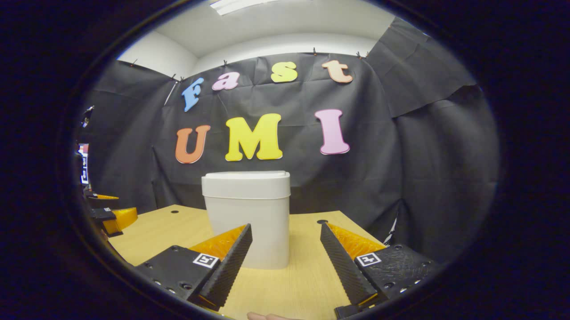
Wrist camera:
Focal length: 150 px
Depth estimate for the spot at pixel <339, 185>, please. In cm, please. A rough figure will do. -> roughly 76 centimetres
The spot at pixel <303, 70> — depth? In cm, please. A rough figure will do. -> roughly 82 centimetres
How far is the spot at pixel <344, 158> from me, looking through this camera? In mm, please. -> roughly 747 millimetres
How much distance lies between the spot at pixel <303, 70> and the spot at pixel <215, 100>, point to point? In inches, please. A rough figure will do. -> roughly 27 inches
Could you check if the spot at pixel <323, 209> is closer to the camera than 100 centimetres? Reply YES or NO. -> YES
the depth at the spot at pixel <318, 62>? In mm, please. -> roughly 799 millimetres
